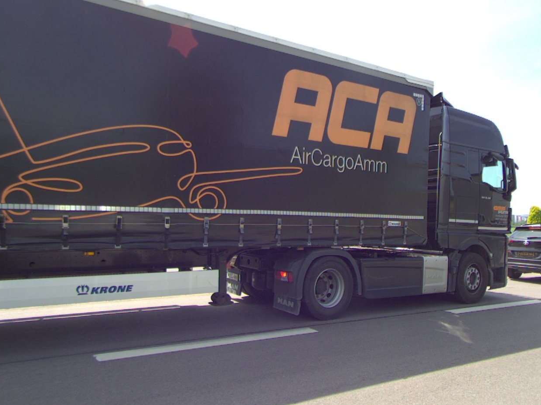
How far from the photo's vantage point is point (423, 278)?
7.79m

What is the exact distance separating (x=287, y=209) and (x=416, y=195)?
2806 millimetres

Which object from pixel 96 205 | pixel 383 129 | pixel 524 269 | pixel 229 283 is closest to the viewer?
pixel 96 205

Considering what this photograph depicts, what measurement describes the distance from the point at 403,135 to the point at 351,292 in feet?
8.98

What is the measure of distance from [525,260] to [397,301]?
6.30 m

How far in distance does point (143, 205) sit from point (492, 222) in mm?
7309

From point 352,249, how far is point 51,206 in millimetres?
6008

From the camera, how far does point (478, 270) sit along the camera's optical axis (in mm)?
8630

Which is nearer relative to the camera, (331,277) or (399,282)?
(331,277)

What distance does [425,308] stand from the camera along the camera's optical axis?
7.67 m

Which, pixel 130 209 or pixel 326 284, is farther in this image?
pixel 326 284

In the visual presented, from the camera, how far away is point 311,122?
6.40 metres

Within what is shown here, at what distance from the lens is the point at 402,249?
8.39 meters

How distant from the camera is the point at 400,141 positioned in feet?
24.5

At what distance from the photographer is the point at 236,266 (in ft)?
25.7

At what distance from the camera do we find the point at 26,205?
14.7 ft

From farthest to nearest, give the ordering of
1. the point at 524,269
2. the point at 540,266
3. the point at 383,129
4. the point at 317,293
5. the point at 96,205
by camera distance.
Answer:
the point at 524,269 > the point at 540,266 > the point at 383,129 > the point at 317,293 > the point at 96,205

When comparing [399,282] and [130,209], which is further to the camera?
[399,282]

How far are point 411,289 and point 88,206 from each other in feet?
18.0

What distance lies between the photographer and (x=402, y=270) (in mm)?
7556

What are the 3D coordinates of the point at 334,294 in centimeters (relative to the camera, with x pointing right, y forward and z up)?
(101, 671, -140)

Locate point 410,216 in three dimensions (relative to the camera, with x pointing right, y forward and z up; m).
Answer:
(2.46, 7.58, -0.25)

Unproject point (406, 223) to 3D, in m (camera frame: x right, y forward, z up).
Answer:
(2.39, 7.53, -0.36)
